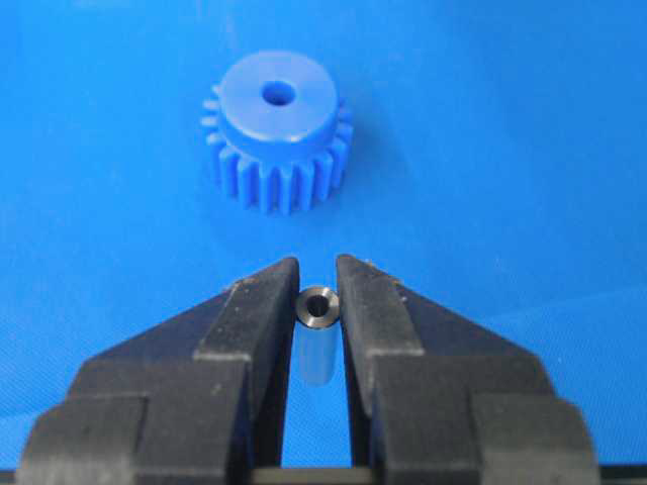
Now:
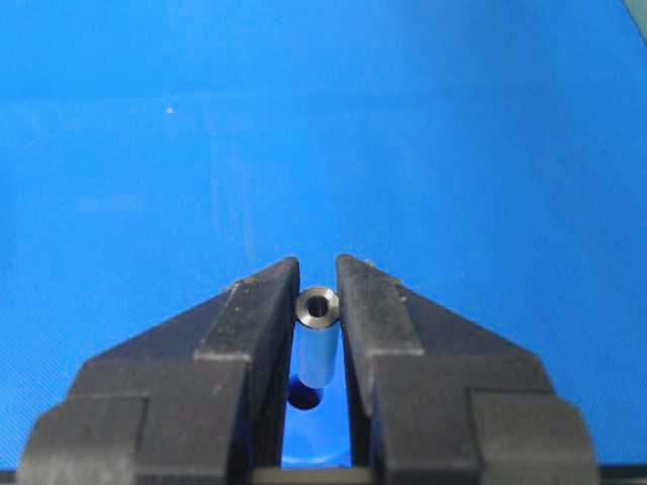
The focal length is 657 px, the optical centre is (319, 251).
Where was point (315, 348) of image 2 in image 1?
moved
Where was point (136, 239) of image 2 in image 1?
[131, 28]
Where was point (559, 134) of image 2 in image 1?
out of view
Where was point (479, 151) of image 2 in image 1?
out of view
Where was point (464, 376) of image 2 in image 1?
on the gripper
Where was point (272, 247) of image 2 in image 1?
[250, 31]
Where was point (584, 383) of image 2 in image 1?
[528, 125]
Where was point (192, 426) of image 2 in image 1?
on the gripper
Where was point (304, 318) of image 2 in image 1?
moved
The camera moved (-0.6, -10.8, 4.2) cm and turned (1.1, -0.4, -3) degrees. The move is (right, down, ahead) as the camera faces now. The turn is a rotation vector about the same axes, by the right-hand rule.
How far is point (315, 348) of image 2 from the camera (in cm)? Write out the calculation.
In image 1: it moved, so can't triangulate
Depth ≈ 15.3 cm
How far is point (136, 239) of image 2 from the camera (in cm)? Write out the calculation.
In image 1: (131, 28)
Lens distortion: small
With the camera's turn undone = (131, 28) rotated by (-1.1, 0.4, 3) degrees = (149, 33)
Disparity in y = 33 − 239 = -206 px
Pixels from centre = 33 − 251 = -218 px
Depth = (focal length × move down − pixels from centre × move ahead) / disparity = (657 × (-10.8) − (-218) × 4.2) / (-206) = (-7095.6 − (-915.6)) / (-206) = -6180 / (-206) = 30.0 cm
